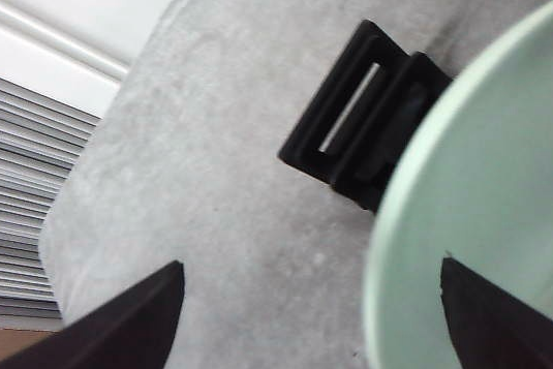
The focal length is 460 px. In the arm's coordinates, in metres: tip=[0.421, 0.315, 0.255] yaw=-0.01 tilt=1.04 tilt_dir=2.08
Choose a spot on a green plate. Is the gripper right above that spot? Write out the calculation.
Green plate: at (521, 195)
Going straight down, the gripper lands at: (377, 294)
Error right in the image ≈ 0.037 m
Error up in the image ≈ 0.038 m
Image right, in the arm's axes = (cos(yaw), sin(yaw)) = (cos(-0.01), sin(-0.01)) = (1.000, -0.010)
Image up, in the arm's axes = (-sin(yaw), cos(yaw)) = (0.010, 1.000)
Move = error right · image right + error up · image up = 0.037 · (1.000, -0.010) + 0.038 · (0.010, 1.000) = (0.037, 0.038) m
Goal = tip + move = (0.421, 0.315) + (0.037, 0.038) = (0.458, 0.353) m
Length of the move = √(0.037² + 0.038²) = 0.053 m
Lined up (within 0.02 m)? 0.053 ≥ 0.02, so no
